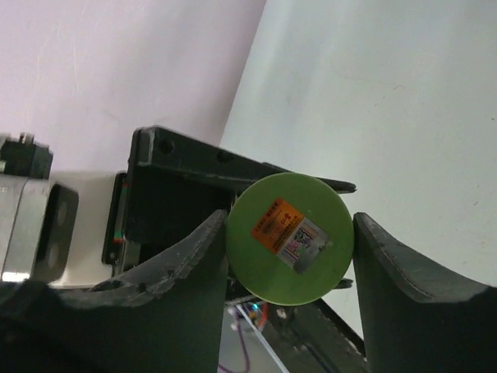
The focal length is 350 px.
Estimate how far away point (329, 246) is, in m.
0.129
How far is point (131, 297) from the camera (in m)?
0.061
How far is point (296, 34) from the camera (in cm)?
60.7
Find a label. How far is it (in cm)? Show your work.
Position in the image: (285, 231)
Endpoints: (264, 215), (316, 257)
Size in pixels = sqrt((316 - 264)**2 + (257 - 215)**2) = 67 px
True size ~ 2.5 cm
Distance from the camera = focal length * true size / size in pixels = 350 * 2.5 / 67 = 13.1 cm
